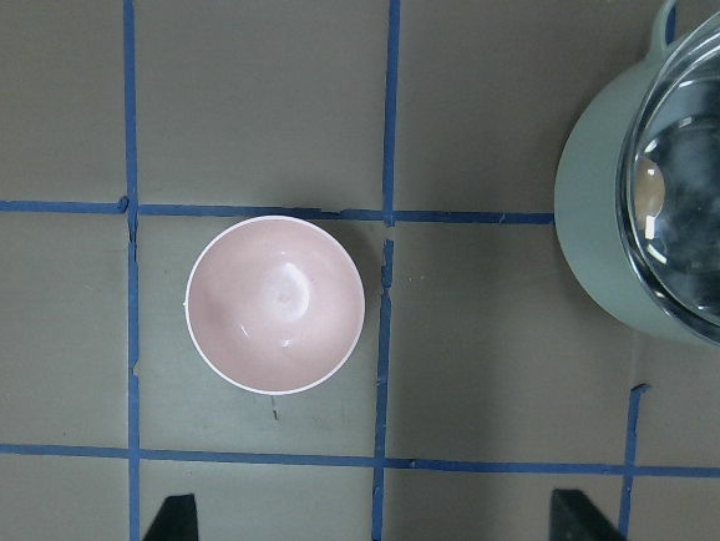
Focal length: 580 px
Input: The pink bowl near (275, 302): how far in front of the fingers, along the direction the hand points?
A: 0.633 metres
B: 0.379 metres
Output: B
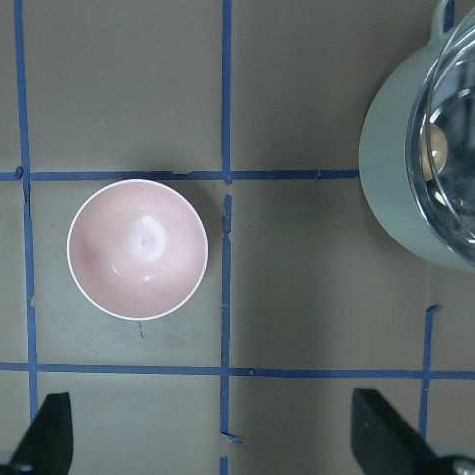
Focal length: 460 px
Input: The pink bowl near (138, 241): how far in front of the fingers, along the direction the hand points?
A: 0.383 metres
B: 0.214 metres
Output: A
